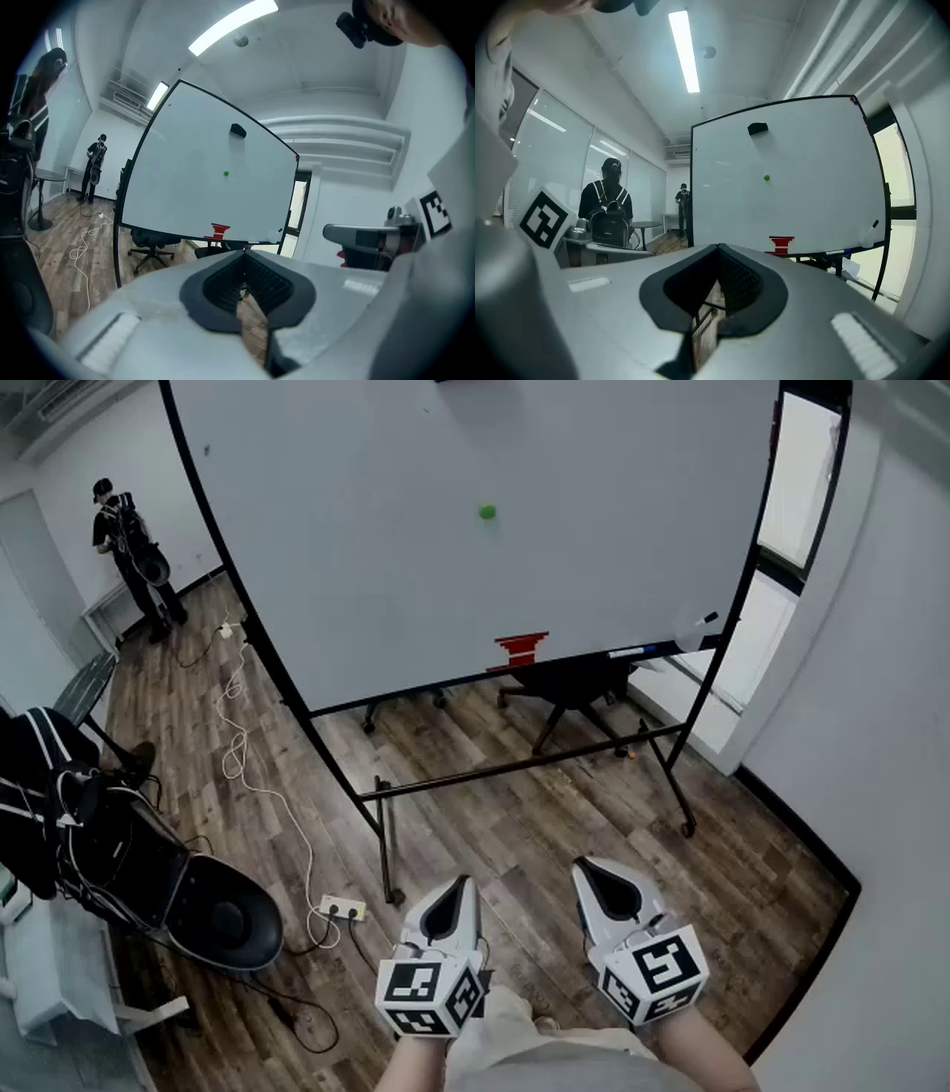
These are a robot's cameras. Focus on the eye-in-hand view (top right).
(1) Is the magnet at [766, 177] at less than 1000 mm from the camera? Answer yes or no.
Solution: yes
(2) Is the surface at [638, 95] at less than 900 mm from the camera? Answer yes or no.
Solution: no
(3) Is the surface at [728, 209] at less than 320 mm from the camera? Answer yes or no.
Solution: no
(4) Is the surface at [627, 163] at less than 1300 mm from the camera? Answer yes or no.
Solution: no
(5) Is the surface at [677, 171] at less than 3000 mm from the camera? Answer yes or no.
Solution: no
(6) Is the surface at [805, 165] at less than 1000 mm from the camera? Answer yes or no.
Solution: yes
